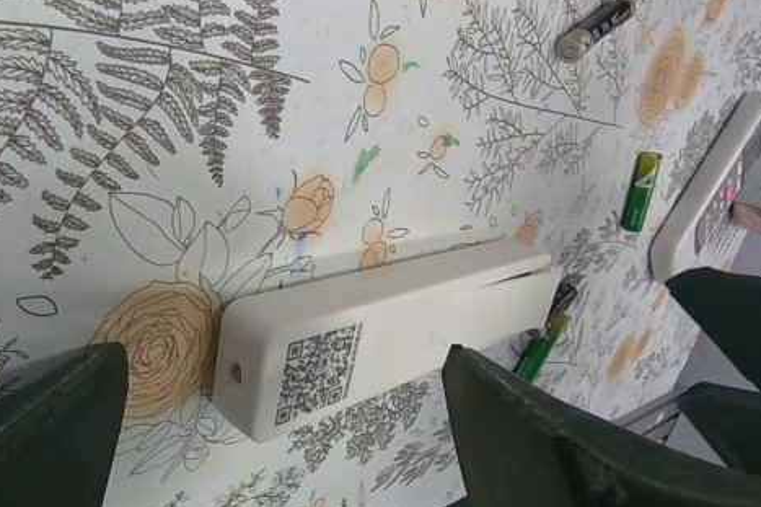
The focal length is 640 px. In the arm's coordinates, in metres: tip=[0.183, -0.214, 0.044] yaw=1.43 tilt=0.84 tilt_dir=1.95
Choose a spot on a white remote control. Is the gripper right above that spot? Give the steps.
White remote control: pixel (696, 233)
Spot straight below the gripper: (253, 342)
Error right in the picture ≈ 0.364 m
Error up in the picture ≈ -0.078 m (as if seen from straight overhead; perspective puts the point's pixel above the landing spot)
Picture right, in the arm's axes = (cos(yaw), sin(yaw)) = (cos(1.43), sin(1.43)) = (0.140, 0.990)
Picture up, in the arm's axes = (-sin(yaw), cos(yaw)) = (-0.990, 0.140)
Move = error right × picture right + error up × picture up = 0.364 × (0.140, 0.990) + (-0.078) × (-0.990, 0.140) = (0.128, 0.349) m
New position = tip + move = (0.183, -0.214) + (0.128, 0.349) = (0.311, 0.135) m
Length of the move = √(0.128² + 0.349²) = 0.372 m
Lined up (within 0.02 m)? 0.372 ≥ 0.02, so no
